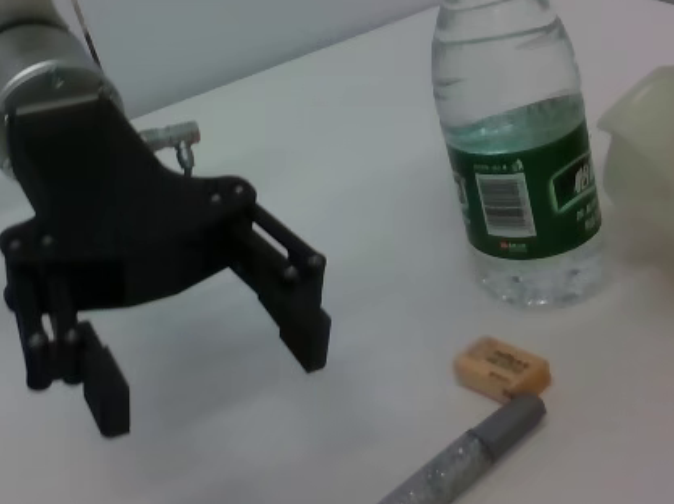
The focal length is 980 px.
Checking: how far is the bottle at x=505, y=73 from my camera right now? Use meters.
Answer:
0.404
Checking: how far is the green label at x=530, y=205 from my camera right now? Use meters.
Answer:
0.419
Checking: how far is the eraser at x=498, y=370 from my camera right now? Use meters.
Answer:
0.396
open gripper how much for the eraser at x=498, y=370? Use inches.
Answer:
0.9
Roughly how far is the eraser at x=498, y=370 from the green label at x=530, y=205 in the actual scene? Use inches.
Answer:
2.8
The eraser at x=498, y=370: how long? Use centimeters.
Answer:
3.6
